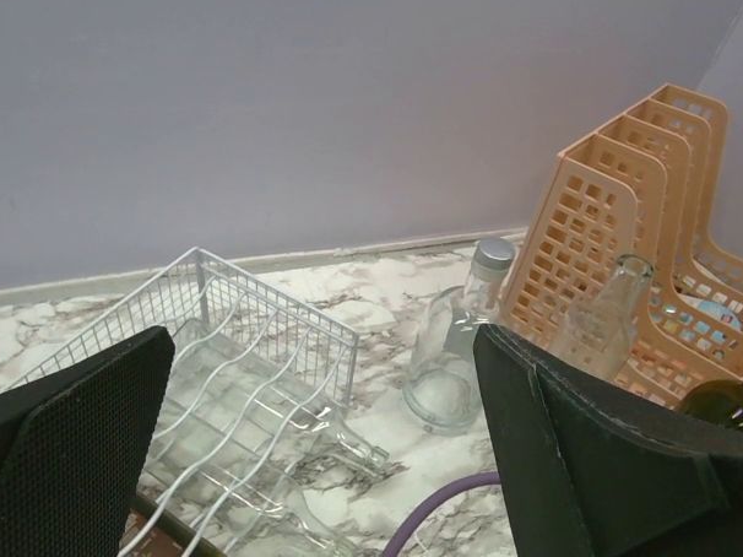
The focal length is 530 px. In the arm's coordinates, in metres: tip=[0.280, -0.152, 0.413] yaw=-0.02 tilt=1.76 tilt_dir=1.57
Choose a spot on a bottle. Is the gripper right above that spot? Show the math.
Bottle: pixel (742, 406)
Where the gripper would land: below the image
Offset right in the image: about 0.317 m
Offset up in the image: about 0.127 m
Image right, in the arm's axes = (cos(yaw), sin(yaw)) = (cos(-0.02), sin(-0.02)) = (1.000, -0.020)
Image up, in the arm's axes = (-sin(yaw), cos(yaw)) = (0.020, 1.000)
Move = offset right * image right + offset up * image up = 0.317 * (1.000, -0.020) + 0.127 * (0.020, 1.000) = (0.320, 0.121) m
Goal = tip + move = (0.280, -0.152) + (0.320, 0.121) = (0.600, -0.031) m
Distance to move = sqrt(0.320^2 + 0.121^2) = 0.342 m
Lined up (within 0.02 m)? 0.342 >= 0.02, so no
